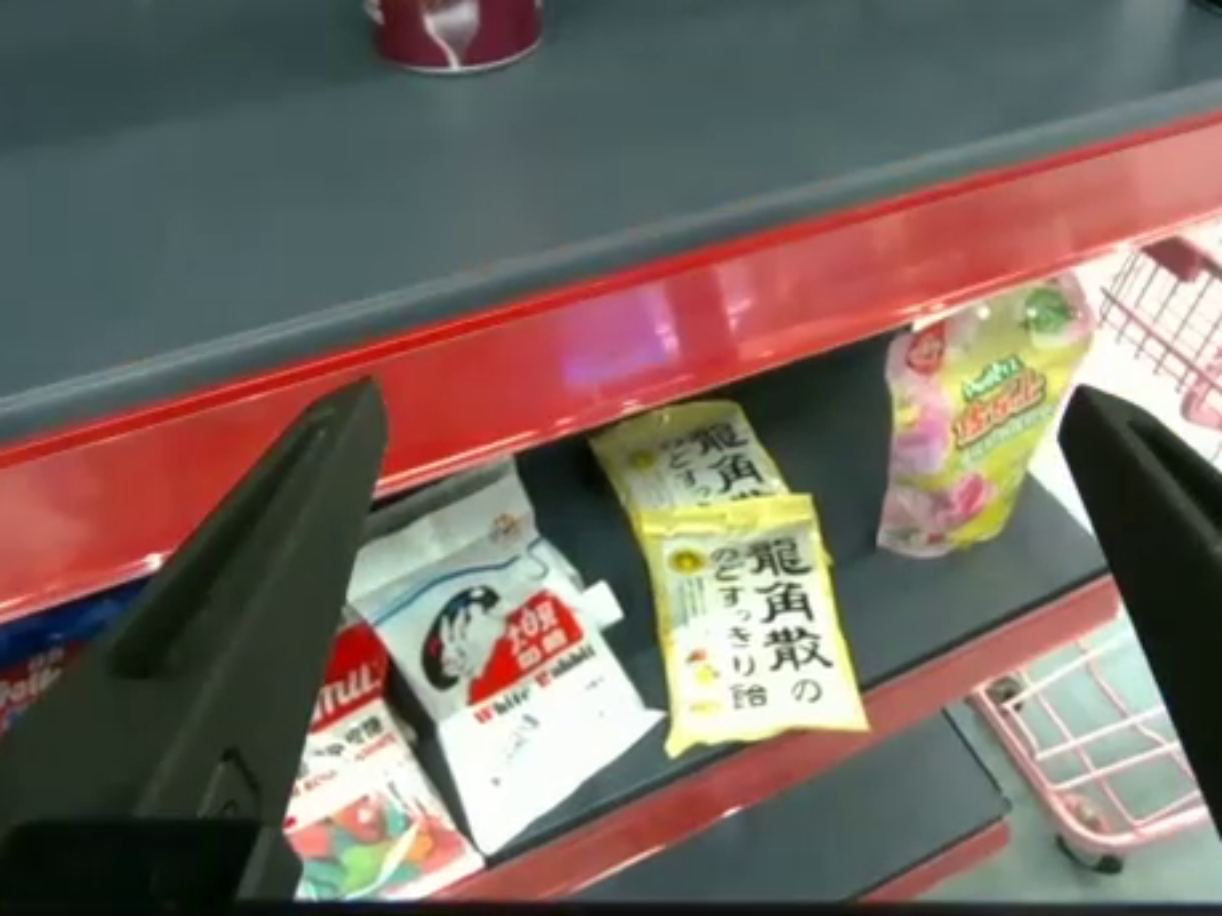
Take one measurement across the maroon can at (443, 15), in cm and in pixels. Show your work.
True span ~ 6.0 cm
Endpoints: (371, 15), (539, 15)
Span in pixels = 539 - 371 = 168 px
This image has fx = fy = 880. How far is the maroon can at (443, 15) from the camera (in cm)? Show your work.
Depth = focal length * true span / span in pixels = 880 * 6.0 / 168 = 31.4 cm
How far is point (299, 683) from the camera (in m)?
0.097
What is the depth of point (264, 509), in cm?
10.0
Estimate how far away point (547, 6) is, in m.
0.356
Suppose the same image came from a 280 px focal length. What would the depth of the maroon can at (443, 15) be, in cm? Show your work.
Depth = focal length * true span / span in pixels = 280 * 6.0 / 168 = 10.0 cm
